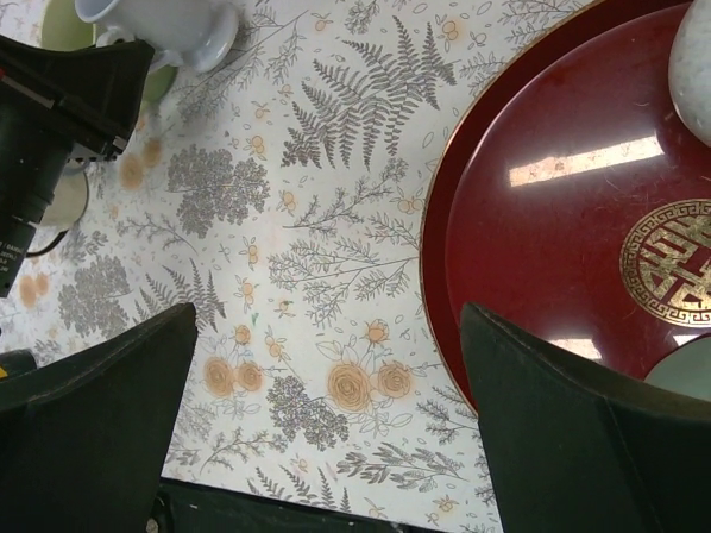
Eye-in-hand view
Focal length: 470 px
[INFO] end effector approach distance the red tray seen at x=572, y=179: 134 mm
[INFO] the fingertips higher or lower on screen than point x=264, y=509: higher
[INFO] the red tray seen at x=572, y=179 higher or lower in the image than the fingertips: higher
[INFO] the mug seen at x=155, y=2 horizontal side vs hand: left
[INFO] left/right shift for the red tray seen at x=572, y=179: right: 147 mm
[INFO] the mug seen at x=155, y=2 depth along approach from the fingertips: 261 mm
